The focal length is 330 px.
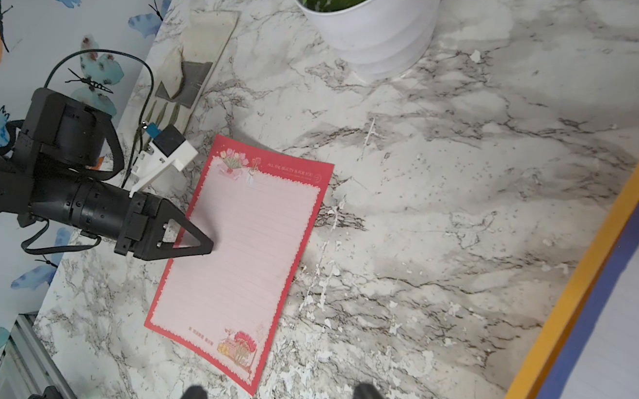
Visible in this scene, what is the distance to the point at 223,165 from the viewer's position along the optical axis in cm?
43.8

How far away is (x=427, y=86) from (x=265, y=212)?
0.209 meters

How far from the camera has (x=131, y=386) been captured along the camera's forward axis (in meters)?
0.392

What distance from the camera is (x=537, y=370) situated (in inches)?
7.50

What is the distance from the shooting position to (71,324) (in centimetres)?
48.3

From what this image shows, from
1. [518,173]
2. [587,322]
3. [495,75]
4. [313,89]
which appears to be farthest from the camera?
[313,89]

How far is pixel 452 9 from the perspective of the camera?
370mm

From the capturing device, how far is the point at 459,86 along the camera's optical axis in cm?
34.1

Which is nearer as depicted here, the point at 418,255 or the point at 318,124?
the point at 418,255

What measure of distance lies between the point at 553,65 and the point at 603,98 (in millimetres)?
45

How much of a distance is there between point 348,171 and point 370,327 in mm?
149

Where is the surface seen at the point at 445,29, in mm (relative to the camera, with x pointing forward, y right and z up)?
(366, 124, 160)

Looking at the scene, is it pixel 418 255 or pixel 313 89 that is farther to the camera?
pixel 313 89

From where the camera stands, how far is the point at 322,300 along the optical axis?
1.072ft

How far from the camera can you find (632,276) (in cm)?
23.6

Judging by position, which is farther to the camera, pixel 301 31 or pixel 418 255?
pixel 301 31

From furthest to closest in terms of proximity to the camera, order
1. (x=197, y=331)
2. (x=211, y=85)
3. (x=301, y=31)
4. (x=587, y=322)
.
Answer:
(x=211, y=85) > (x=301, y=31) > (x=197, y=331) > (x=587, y=322)

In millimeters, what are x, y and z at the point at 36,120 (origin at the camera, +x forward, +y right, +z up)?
(266, -261, 68)

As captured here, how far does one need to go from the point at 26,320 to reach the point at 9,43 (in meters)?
0.476

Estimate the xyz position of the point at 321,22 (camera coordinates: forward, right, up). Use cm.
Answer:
(29.3, -0.1, 14.1)

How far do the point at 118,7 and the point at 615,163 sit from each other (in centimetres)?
77.3

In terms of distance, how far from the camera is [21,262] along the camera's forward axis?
54.7 centimetres

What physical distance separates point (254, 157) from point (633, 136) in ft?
1.118
